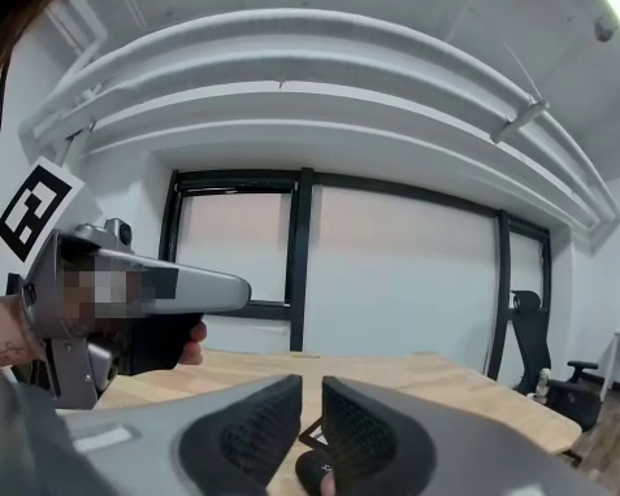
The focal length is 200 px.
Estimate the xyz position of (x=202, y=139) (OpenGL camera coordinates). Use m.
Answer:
(-0.593, 0.620, -0.976)

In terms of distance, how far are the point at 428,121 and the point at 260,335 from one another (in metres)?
1.625

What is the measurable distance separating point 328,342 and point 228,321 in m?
0.649

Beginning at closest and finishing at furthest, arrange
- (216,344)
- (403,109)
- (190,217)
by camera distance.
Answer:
(403,109) → (216,344) → (190,217)

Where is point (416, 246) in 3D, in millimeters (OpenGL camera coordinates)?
(743, 29, -1278)

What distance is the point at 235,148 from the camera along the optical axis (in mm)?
1040

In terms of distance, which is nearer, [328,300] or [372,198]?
[328,300]

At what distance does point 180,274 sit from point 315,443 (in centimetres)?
41.6

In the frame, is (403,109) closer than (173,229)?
Yes

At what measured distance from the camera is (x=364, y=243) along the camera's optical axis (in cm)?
126.0

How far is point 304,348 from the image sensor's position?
1126 mm

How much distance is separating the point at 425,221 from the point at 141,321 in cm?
155.7

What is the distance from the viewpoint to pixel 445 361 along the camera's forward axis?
68.2 cm

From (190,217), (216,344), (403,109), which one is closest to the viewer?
(403,109)

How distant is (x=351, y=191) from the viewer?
1313 millimetres

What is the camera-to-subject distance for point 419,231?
129.6 cm

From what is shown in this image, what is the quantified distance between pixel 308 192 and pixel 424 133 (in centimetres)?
80.9

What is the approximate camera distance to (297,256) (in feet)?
3.700

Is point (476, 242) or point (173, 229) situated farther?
point (476, 242)

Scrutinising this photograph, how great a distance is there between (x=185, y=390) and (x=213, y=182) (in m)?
1.190

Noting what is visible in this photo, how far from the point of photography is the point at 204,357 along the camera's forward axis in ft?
2.172

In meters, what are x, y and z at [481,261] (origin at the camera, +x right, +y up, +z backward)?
(1.392, -0.064, -1.291)

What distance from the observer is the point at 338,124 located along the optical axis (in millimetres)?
1026
